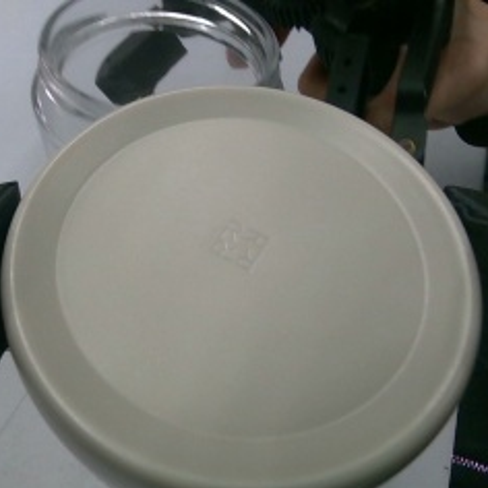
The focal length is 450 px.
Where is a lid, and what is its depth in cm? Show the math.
Location: (242, 284)
Endpoints: (3, 291), (478, 291)
Apparent size = 478 − 3 = 475 px
Actual size ≈ 7.5 cm
Distance = focal length × actual size ÷ apparent size = 450 × 7.5 ÷ 475 = 7.1 cm
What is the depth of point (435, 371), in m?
0.065
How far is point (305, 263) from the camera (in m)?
0.075
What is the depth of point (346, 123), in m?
0.088
